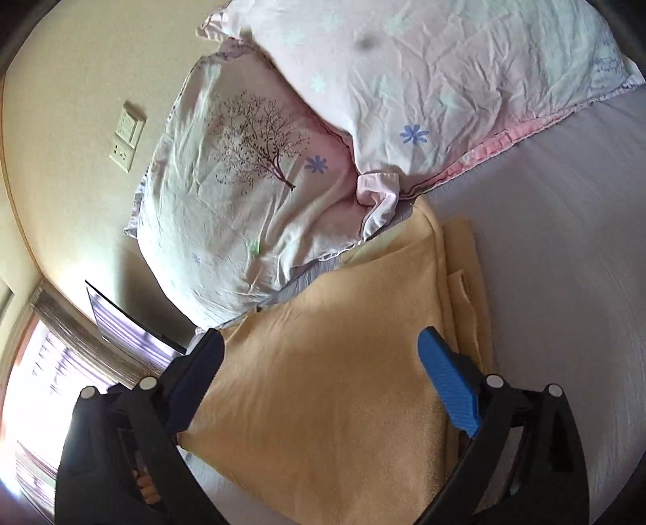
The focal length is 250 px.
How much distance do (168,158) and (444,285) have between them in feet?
1.248

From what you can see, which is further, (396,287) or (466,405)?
(396,287)

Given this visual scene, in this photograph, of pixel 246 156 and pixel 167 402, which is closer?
pixel 167 402

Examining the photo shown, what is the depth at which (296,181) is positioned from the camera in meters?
0.282

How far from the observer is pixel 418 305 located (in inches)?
5.92

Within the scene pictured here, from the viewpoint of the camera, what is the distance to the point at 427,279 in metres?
0.154

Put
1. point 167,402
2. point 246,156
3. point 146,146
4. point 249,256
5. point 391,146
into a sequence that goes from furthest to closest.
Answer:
point 146,146, point 249,256, point 246,156, point 391,146, point 167,402

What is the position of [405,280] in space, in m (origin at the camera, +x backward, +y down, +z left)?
(-0.170, 0.012, -0.059)

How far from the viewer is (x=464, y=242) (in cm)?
15.9

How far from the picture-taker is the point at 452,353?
84mm

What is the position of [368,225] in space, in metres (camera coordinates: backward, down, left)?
(-0.280, -0.044, -0.053)

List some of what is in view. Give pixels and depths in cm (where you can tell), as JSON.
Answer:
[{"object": "bright window", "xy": [36, 384]}, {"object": "wall switch", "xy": [127, 137], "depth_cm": 39.0}]

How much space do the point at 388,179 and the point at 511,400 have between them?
0.765 ft

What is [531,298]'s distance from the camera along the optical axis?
0.109m

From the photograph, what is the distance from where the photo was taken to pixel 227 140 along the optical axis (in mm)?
260

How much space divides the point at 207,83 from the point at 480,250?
0.357m

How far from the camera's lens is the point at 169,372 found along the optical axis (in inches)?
2.88

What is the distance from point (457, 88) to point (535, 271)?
158 millimetres
